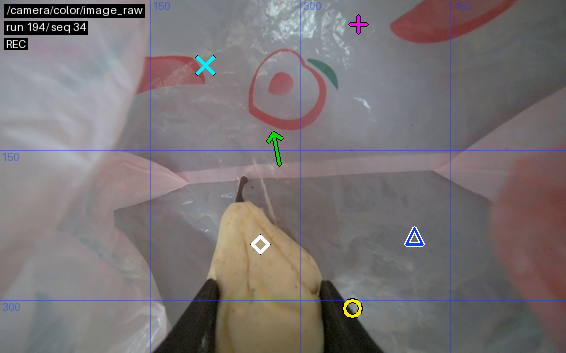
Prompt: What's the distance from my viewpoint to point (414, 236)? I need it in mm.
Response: 119 mm

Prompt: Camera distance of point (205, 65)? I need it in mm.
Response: 138 mm

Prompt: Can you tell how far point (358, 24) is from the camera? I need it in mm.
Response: 120 mm

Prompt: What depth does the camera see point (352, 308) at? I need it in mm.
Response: 126 mm

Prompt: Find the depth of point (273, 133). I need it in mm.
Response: 131 mm

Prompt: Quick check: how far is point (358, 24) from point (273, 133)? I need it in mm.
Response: 79 mm

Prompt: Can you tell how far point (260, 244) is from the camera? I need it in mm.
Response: 89 mm

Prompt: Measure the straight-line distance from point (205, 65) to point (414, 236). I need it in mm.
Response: 170 mm

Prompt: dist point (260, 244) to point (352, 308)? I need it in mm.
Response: 84 mm

